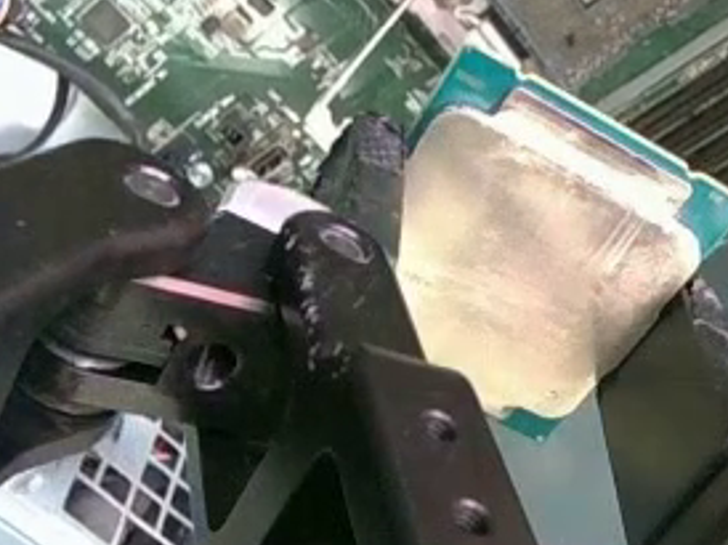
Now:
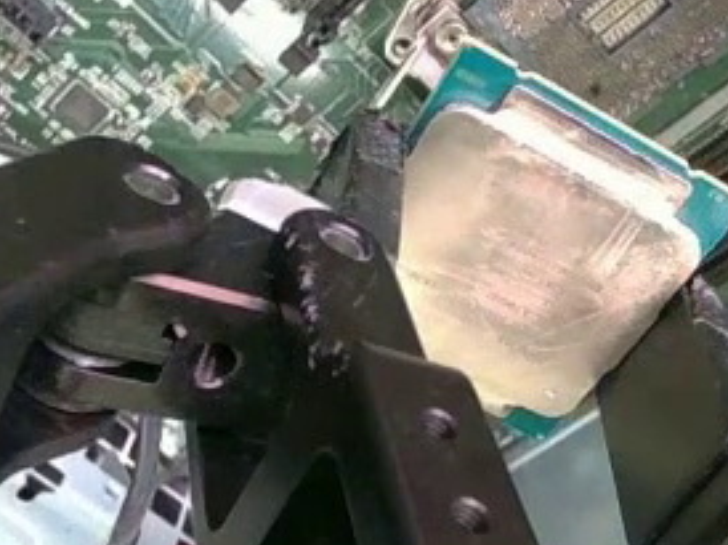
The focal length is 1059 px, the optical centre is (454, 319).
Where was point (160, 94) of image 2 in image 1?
[179, 13]
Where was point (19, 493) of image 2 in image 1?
hidden
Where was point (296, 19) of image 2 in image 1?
out of view
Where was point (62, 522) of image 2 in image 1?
hidden
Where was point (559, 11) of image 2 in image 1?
out of view
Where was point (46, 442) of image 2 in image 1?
on the gripper
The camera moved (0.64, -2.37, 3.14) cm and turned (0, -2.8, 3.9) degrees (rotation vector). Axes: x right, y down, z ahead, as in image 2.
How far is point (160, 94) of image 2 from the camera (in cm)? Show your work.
In image 1: (179, 13)
Lens distortion: small
Corrected for the turn = (179, 13) rotated by (0, 2.8, -3.9) degrees = (214, 34)
Disparity in y = 34 − 94 = -60 px
Pixels from centre = 34 − 319 = -285 px
Depth = (focal length × move down − pixels from centre × move ahead) ÷ disparity = (1059 × (-2.37) − (-285) × 3.14) ÷ (-60) = (-2509.83 − (-894.9)) ÷ (-60) = -1614.93 ÷ (-60) = 26.9 cm
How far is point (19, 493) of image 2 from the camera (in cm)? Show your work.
In image 1: hidden, so can't triangulate
Estimated depth ≈ 24.3 cm
